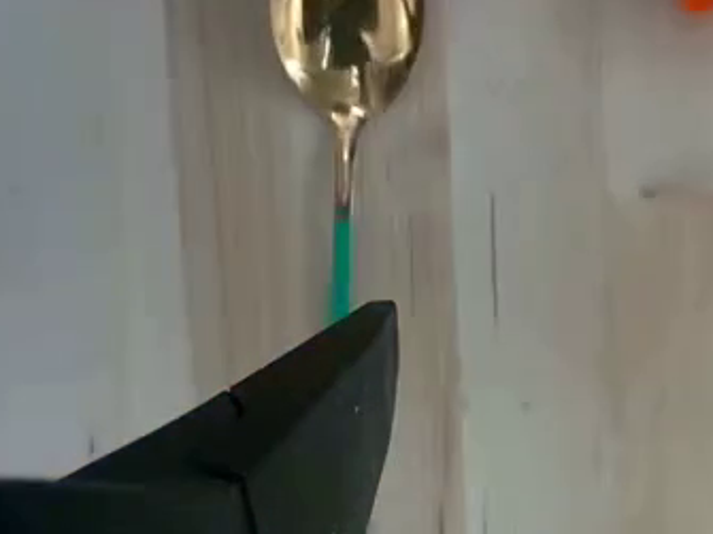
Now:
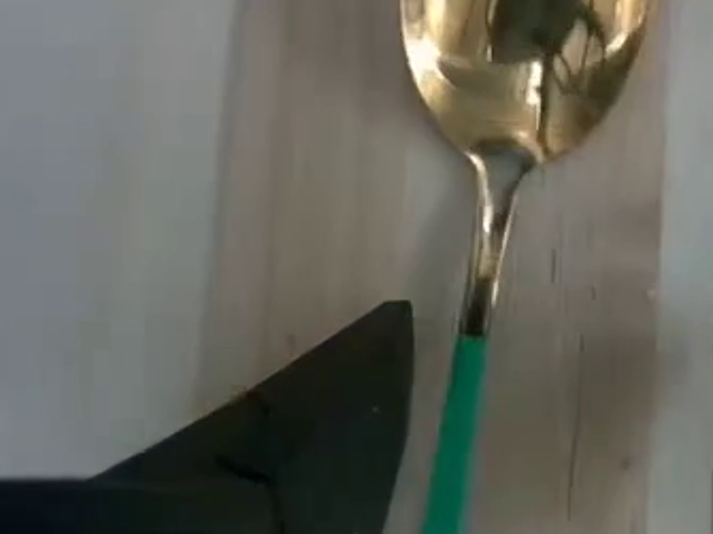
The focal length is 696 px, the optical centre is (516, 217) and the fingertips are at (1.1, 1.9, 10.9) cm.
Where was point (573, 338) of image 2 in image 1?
[404, 216]
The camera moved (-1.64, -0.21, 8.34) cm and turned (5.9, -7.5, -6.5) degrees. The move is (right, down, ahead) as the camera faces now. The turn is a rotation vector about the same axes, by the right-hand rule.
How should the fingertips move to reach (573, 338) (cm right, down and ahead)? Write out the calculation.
Same point in image 1: (404, 216)
Lens distortion: small
Without the rotation = (404, 216) rotated by (-5.9, 7.5, 6.5) degrees = (492, 280)
Disparity in x = 492 - 573 = -81 px
Pixels from centre = 492 - 516 = -24 px
Depth = (focal length * move right - pixels from centre * move ahead) / disparity = (696 * (-1.64) - (-24) * 8.34) / (-81) = (-1141.44 - (-200.16)) / (-81) = -941.28 / (-81) = 11.6 cm
Right of the camera = (x - centre x) * depth / focal length = (573 - 516) * 11.6 / 696 = 0.9 cm
Down from the camera = (y - centre y) * depth / focal length = (338 - 217) * 11.6 / 696 = 2.0 cm
Offset = (right, down, depth) - fingertips = (0.9, 2.0, 11.6) - (1.1, 1.9, 10.9) = (-0.2, 0.1, 0.7) cm
Between the fingers? maybe
